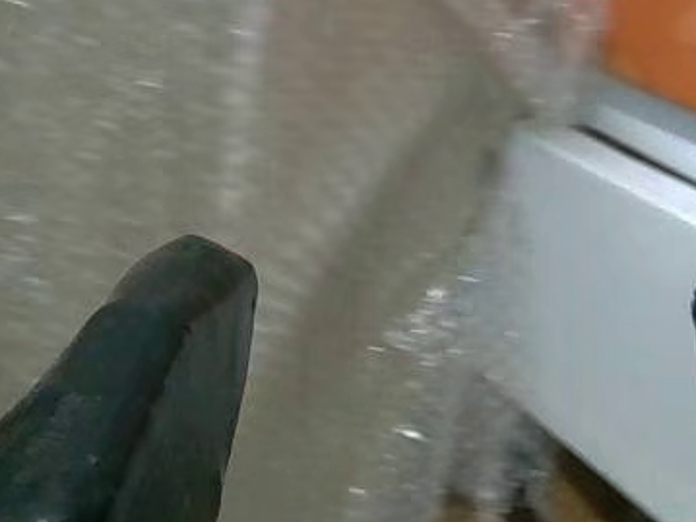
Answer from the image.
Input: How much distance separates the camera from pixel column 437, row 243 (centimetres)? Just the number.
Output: 32.2
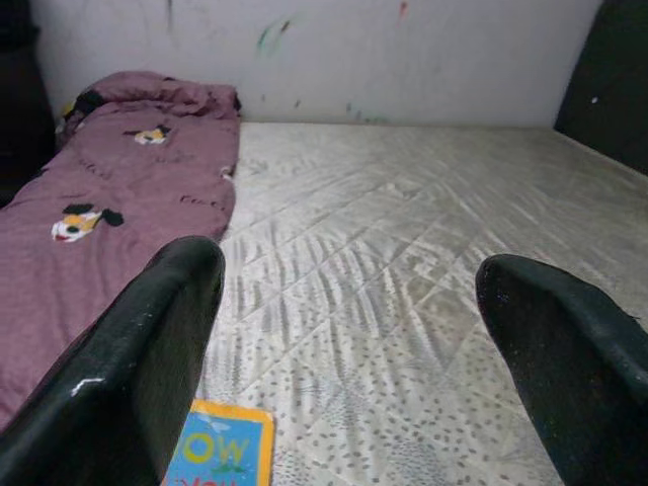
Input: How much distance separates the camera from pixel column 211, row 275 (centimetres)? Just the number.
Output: 9.4
